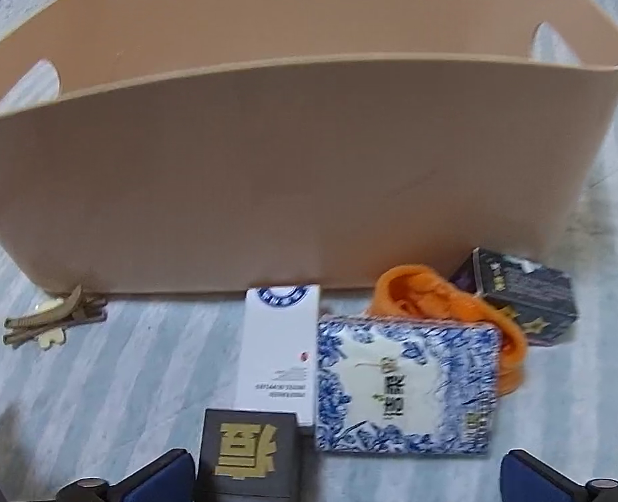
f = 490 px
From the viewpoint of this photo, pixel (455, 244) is 7.4 in away.
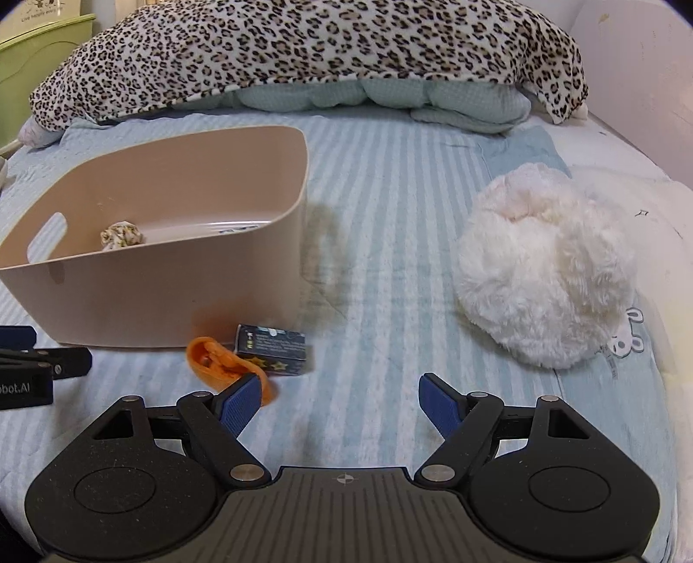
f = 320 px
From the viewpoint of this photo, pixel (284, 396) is 9.0 in away.
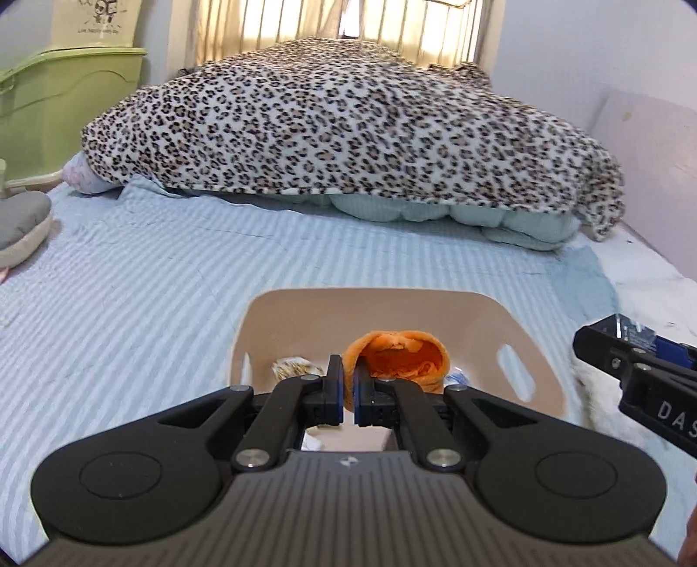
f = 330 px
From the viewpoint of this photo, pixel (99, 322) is 14.6 in away.
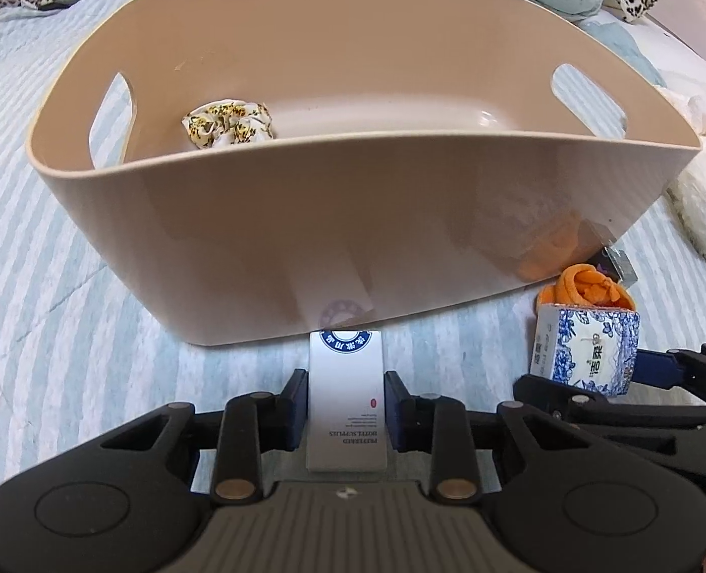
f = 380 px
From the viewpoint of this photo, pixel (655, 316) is 8.2 in away.
